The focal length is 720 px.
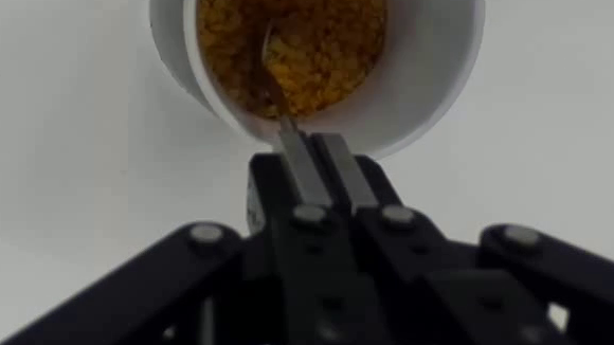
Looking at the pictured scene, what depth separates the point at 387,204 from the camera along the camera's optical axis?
143 mm

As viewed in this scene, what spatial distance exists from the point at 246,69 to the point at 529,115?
0.157m

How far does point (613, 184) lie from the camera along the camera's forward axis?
1.221 ft

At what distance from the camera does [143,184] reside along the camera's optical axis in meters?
0.301

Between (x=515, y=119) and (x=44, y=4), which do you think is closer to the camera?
(x=44, y=4)

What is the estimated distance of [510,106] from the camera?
34.6cm

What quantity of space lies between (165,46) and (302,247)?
164mm

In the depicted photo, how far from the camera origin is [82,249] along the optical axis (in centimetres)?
29.9

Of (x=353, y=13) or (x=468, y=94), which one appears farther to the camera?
(x=468, y=94)

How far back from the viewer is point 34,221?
0.950ft

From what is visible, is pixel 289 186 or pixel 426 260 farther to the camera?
pixel 289 186

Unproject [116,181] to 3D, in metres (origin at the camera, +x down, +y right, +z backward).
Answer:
(0.004, -0.079, -0.297)

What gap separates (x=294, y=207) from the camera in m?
0.135

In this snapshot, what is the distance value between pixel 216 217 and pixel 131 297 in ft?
0.698

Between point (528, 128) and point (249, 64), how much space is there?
15.7 centimetres

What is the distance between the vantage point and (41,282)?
29.7 centimetres

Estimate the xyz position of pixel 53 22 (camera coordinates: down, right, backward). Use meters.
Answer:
(-0.059, -0.100, -0.273)
